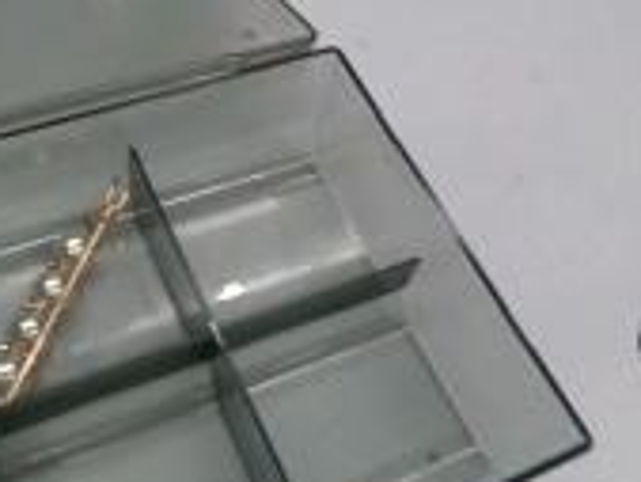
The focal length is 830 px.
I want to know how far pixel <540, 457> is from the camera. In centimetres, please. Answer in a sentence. Its depth is about 20.2cm.
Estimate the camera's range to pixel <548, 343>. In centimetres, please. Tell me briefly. Close to 25.0cm.
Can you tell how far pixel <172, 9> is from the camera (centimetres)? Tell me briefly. Depth: 25.8cm.
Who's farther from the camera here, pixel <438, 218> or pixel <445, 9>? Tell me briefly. Farther: pixel <445, 9>
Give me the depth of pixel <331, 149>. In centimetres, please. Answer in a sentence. The camera is 24.9cm from pixel <331, 149>.
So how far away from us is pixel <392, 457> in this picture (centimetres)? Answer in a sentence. It's about 22.0cm away.
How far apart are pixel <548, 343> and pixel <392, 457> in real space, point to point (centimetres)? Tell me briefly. Close to 6.2cm.
